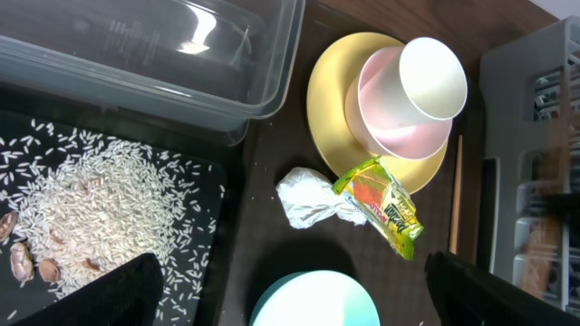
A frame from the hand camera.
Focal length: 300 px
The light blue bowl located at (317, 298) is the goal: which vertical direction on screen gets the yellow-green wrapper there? Down.
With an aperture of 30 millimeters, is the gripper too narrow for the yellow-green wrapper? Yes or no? Yes.
